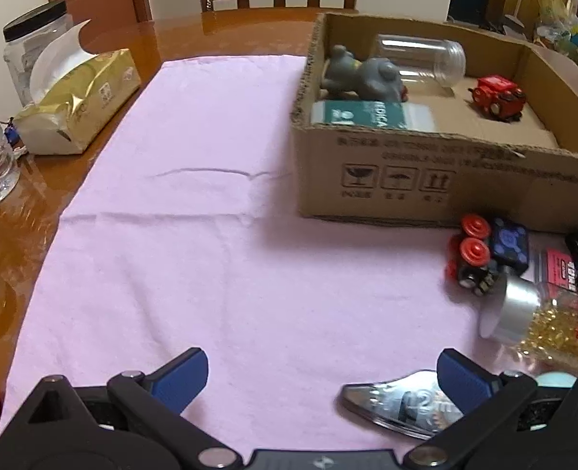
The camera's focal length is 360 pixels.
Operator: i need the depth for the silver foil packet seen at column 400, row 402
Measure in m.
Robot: about 0.157 metres
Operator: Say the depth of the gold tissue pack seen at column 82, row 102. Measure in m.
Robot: about 0.298 metres
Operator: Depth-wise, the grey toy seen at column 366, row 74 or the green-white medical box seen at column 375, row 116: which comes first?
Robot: the green-white medical box
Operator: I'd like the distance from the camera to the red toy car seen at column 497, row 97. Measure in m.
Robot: about 0.284 metres
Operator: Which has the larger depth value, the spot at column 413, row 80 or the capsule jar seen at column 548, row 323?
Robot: the spot at column 413, row 80
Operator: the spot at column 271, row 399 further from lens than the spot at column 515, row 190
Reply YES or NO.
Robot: NO
